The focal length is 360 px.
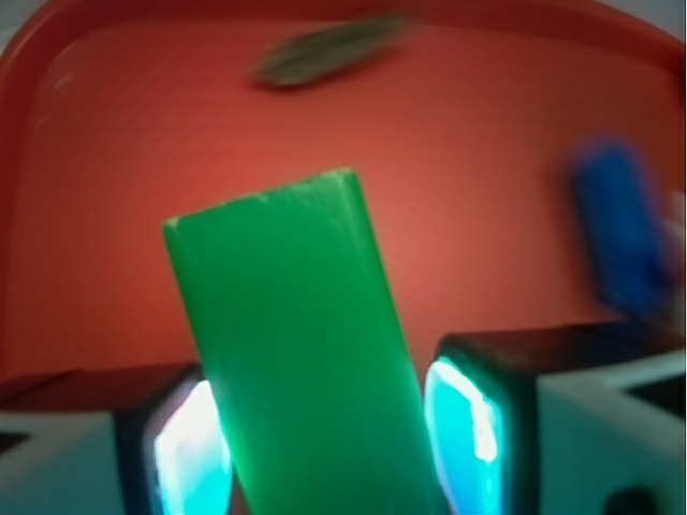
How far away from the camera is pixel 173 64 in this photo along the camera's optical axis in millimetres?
147

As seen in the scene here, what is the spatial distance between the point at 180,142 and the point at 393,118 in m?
0.089

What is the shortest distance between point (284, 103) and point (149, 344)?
0.369ft

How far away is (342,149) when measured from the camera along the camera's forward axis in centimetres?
14.7

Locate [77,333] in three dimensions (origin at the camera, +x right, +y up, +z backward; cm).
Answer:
(-9.9, -2.8, -13.5)

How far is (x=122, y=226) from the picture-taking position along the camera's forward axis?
0.140 meters

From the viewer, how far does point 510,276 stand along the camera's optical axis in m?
0.144

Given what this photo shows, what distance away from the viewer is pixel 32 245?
137 millimetres

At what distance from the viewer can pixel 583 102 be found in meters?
0.153

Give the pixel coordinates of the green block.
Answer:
[300, 354]

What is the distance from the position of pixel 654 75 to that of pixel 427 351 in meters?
0.183

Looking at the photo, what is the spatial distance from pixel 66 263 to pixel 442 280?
15.3 centimetres

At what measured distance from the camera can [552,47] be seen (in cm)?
15.5

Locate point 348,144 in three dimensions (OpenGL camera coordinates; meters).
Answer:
(0.009, 0.049, -0.147)

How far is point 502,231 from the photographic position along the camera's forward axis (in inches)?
5.75
